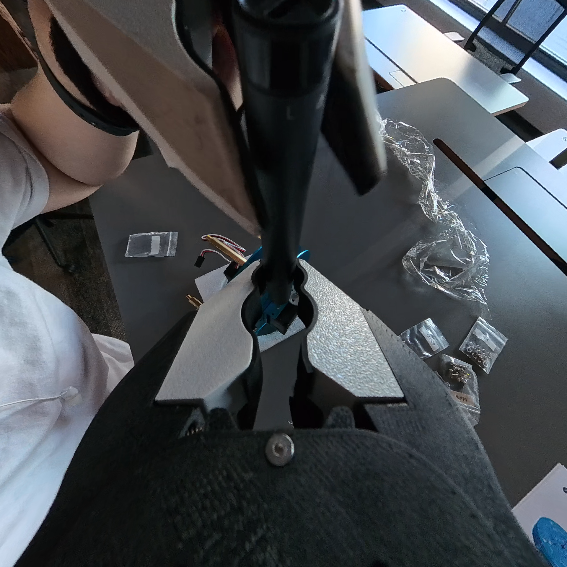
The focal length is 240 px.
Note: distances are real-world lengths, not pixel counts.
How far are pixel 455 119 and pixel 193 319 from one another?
2.105ft

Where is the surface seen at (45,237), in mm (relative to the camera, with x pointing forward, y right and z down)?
(1417, -1417, -273)

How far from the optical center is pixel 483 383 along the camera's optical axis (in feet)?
0.93

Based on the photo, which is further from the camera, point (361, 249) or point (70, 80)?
point (361, 249)

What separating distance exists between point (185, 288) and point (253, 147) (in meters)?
0.28

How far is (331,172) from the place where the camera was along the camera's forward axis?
15.67 inches

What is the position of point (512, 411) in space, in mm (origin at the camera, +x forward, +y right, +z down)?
(273, 264, 147)

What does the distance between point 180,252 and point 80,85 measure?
0.752ft

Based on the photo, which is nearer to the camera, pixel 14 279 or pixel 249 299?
pixel 249 299

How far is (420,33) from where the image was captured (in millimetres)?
1651

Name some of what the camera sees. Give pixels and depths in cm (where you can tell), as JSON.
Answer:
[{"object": "clear bag", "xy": [151, 244]}, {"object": "dark table", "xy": [353, 245], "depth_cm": 34.6}, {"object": "black screwdriver", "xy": [282, 153], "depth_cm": 5.1}]

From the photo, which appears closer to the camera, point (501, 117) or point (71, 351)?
point (71, 351)

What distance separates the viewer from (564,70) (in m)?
2.19

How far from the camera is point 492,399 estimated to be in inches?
10.91

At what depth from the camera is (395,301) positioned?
317 mm

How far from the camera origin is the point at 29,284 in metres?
0.25

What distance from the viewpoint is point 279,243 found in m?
0.09

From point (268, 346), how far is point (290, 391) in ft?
0.18
